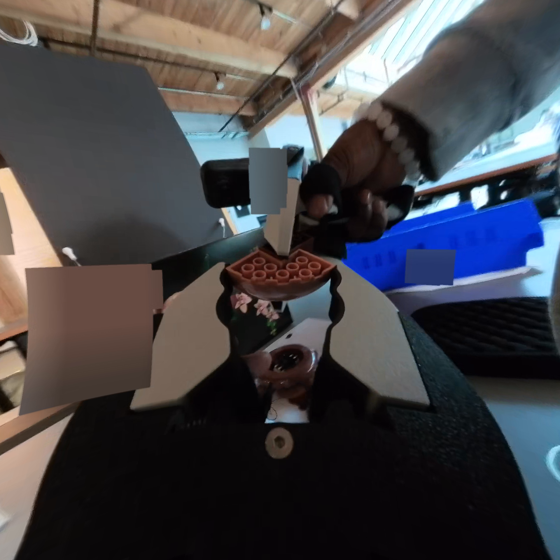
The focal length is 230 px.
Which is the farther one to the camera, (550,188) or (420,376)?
(550,188)

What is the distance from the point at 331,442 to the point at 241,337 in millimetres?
336

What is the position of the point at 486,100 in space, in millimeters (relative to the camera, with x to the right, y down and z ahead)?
(140, -121, 159)

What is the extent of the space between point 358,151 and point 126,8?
3.977m

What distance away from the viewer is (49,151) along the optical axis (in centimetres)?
36.2

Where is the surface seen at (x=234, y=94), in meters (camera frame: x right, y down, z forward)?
(-0.882, -3.555, 4.513)

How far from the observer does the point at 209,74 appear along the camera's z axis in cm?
379.4

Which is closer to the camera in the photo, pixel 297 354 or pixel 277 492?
pixel 277 492

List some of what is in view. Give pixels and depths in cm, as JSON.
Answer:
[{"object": "dark box", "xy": [260, 315], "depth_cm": 39.8}]

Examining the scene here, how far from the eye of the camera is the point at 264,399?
248 mm

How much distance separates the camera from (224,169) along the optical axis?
0.737ft

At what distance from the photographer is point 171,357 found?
0.074 metres

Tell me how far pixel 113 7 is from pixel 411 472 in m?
4.088

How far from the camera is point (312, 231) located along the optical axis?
0.674 feet

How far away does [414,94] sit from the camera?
16.8 centimetres

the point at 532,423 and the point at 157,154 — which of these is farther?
the point at 157,154

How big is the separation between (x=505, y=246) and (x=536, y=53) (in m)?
0.284

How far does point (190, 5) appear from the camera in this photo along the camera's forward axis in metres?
2.709
